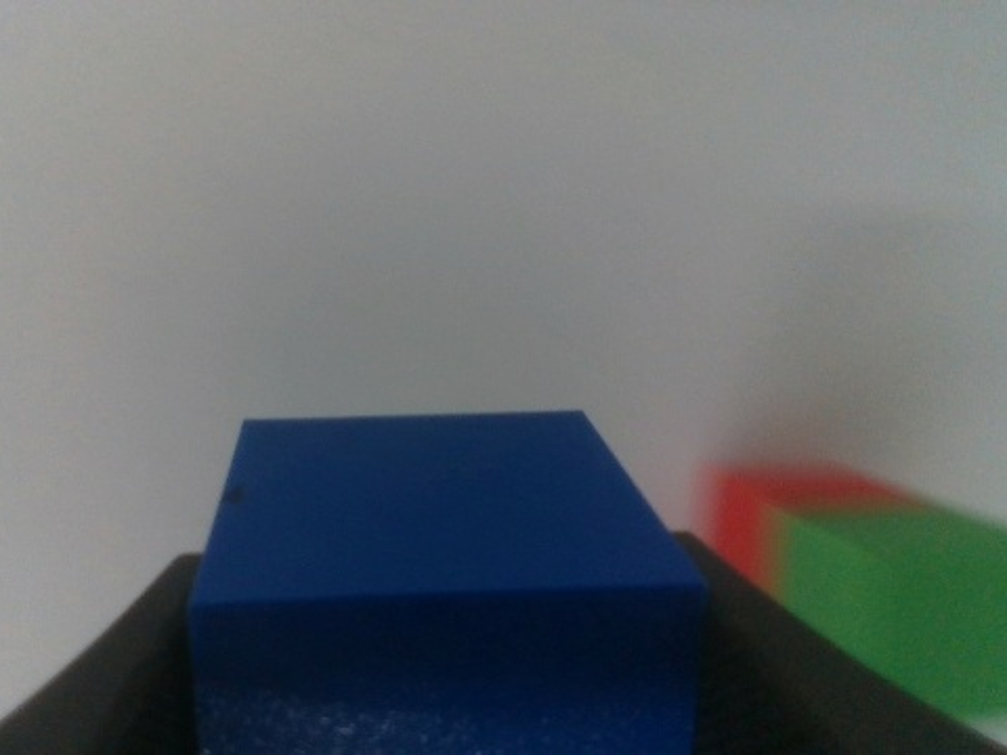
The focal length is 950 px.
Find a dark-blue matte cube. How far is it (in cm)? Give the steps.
Pixel: (450, 590)
Edges: (197, 584), (701, 581)
Size in pixels = sqrt((701 - 197)^2 + (584 - 581)^2) = 504 px
Physical size ≈ 5.4 cm
Distance = focal length * physical size / size in pixels = 950 * 5.4 / 504 = 10.2 cm
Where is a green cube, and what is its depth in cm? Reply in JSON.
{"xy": [911, 579], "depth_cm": 21.9}
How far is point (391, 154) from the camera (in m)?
0.30
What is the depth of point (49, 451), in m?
0.29
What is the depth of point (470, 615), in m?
0.10
